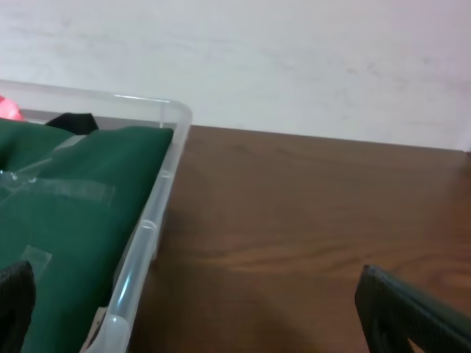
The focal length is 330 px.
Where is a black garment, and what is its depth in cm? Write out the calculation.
Location: (78, 124)
Endpoints: (48, 122), (97, 125)
Apparent size = sqrt((97 - 48)**2 + (125 - 122)**2) = 49 px
Actual size ~ 4.8 cm
Distance from the camera = focal length * actual size / apparent size = 330 * 4.8 / 49 = 32.3 cm
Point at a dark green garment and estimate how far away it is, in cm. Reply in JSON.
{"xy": [75, 226], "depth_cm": 16.6}
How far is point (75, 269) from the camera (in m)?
0.148
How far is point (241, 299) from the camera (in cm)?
29.4
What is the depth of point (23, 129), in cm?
23.3
